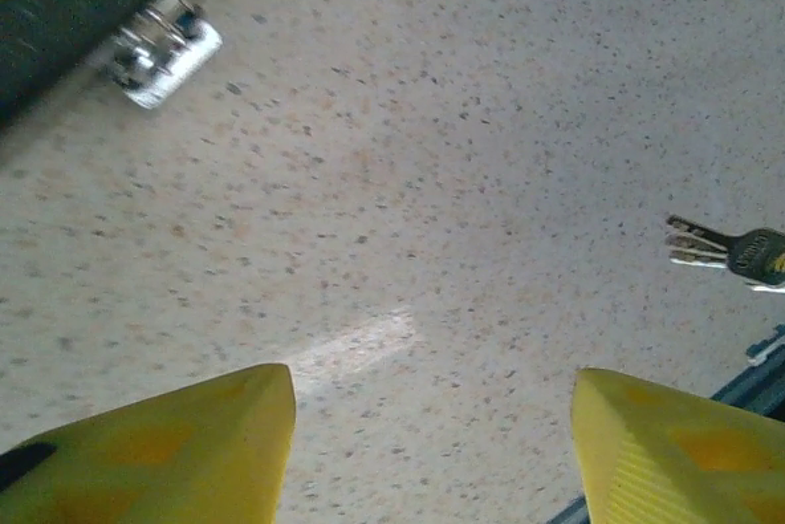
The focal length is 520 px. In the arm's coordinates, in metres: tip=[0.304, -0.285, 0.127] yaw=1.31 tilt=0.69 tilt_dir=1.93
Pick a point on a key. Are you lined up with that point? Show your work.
Key: pixel (743, 258)
Spot straight below the gripper: (257, 273)
Error right in the image ≈ 0.079 m
Error up in the image ≈ 0.019 m
Image right, in the arm's axes = (cos(yaw), sin(yaw)) = (cos(1.31), sin(1.31)) = (0.258, 0.966)
Image up, in the arm's axes = (-sin(yaw), cos(yaw)) = (-0.966, 0.258)
Move = error right × image right + error up × image up = 0.079 × (0.258, 0.966) + 0.019 × (-0.966, 0.258) = (0.002, 0.081) m
New position = tip + move = (0.304, -0.285) + (0.002, 0.081) = (0.306, -0.204) m
Length of the move = √(0.002² + 0.081²) = 0.081 m
Lined up (within 0.02 m)? 0.081 ≥ 0.02, so no
